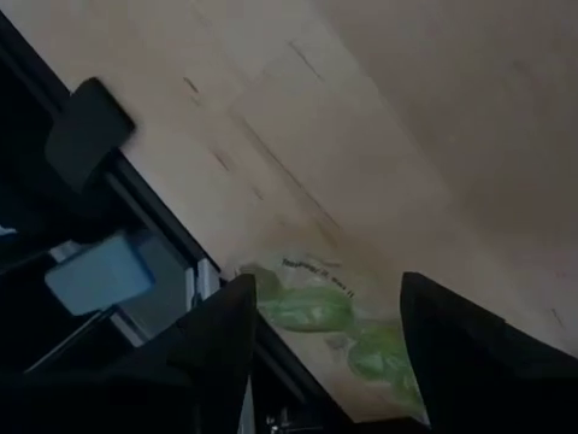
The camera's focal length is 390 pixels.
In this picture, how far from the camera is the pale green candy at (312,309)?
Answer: 0.16 meters.
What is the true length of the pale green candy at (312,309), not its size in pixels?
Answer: 0.04 meters.
